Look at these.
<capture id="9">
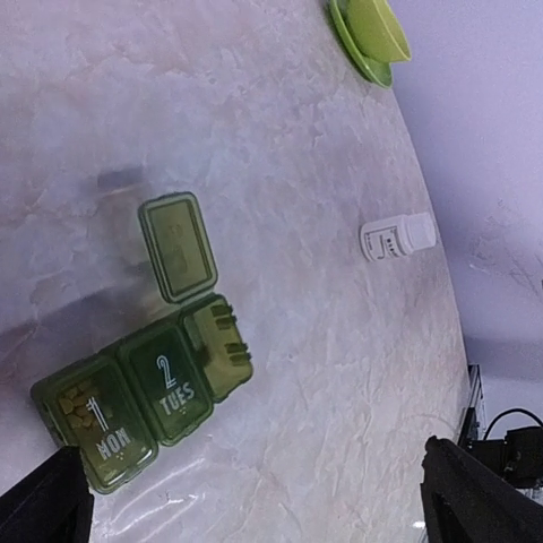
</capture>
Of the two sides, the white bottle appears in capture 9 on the right.
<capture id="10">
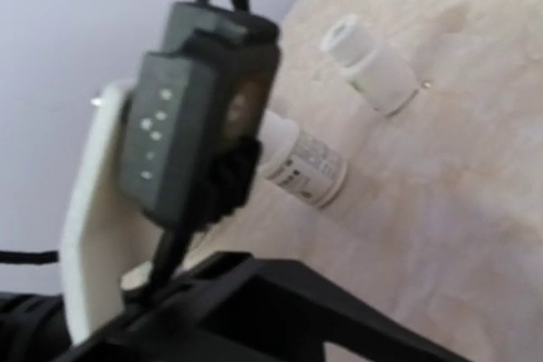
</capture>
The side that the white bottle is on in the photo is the right.
